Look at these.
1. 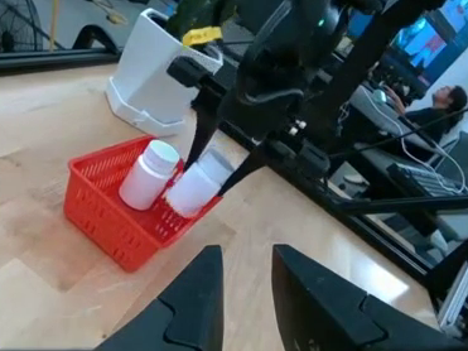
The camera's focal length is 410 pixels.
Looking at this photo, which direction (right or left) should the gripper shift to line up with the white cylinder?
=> left
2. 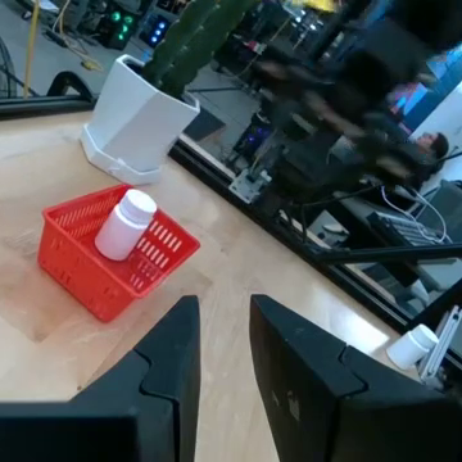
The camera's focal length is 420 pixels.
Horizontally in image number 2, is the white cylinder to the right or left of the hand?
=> left
